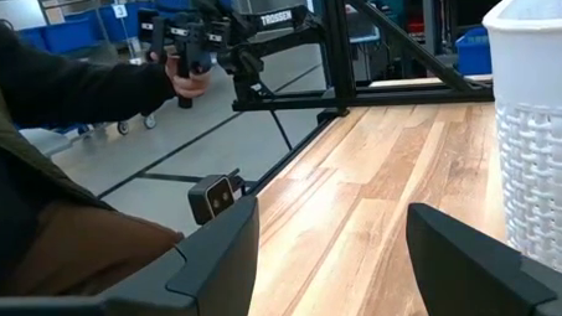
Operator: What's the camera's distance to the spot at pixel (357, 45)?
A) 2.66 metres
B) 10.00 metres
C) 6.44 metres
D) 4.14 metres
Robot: A)
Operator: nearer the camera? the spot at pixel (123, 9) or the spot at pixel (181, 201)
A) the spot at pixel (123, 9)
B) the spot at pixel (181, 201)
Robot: B)
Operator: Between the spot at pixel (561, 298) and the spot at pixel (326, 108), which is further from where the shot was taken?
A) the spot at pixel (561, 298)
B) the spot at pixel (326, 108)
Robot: B)
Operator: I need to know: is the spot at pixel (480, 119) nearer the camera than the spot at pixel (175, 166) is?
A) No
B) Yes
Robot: B)
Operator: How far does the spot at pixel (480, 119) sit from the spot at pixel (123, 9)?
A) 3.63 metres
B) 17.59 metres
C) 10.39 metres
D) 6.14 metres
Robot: A)
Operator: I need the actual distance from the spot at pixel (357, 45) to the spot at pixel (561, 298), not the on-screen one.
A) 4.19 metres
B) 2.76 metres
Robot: B)
